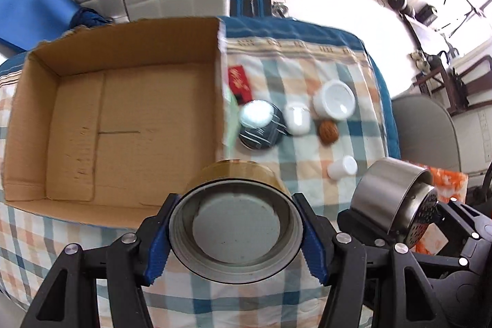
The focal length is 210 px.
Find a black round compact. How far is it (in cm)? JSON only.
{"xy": [261, 131], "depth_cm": 30.7}
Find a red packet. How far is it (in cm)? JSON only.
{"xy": [239, 83], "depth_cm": 33.6}
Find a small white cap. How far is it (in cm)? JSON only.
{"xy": [342, 167], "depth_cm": 29.0}
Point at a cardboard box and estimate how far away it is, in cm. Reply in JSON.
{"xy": [120, 121], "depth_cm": 30.3}
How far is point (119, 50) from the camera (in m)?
0.28
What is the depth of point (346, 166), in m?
0.29
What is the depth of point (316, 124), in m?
0.34
